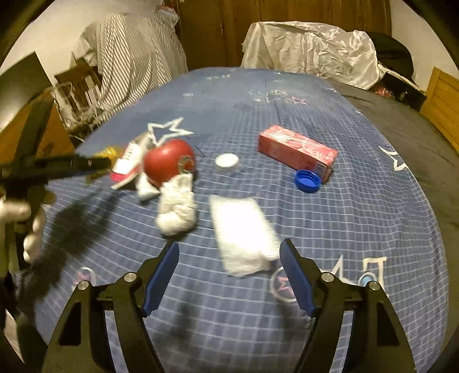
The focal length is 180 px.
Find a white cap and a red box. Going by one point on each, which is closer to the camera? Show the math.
White cap: at (227, 161), depth ≈ 26.3 cm
Red box: at (298, 149), depth ≈ 23.8 cm
Depths: 23.8 < 26.3
Closer: red box
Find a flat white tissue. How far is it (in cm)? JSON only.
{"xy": [244, 232], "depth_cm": 15.8}
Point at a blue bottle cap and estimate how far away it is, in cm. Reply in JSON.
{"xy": [307, 180], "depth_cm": 22.8}
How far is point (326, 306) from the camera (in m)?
0.053
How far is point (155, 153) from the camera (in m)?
0.209
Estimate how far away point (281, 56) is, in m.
0.940
